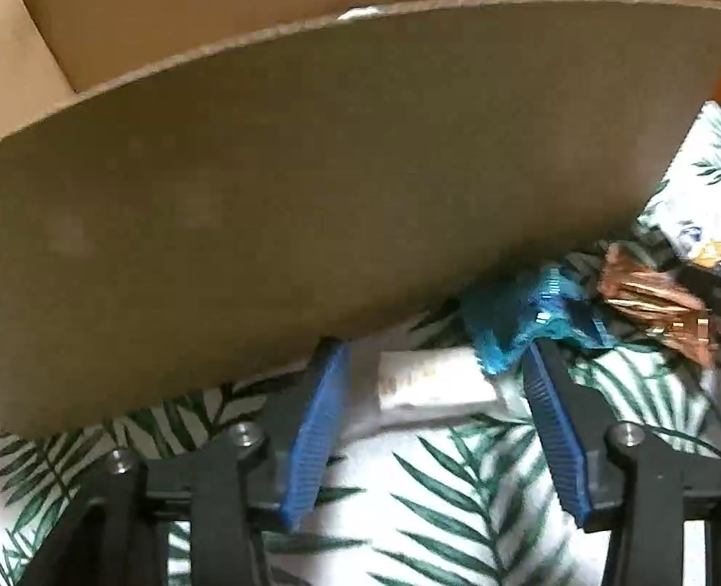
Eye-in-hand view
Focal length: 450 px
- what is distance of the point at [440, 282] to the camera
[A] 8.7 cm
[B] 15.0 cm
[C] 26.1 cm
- B
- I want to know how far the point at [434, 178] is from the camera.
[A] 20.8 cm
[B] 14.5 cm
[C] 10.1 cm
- C
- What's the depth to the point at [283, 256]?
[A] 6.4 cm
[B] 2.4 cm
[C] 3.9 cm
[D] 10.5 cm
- D
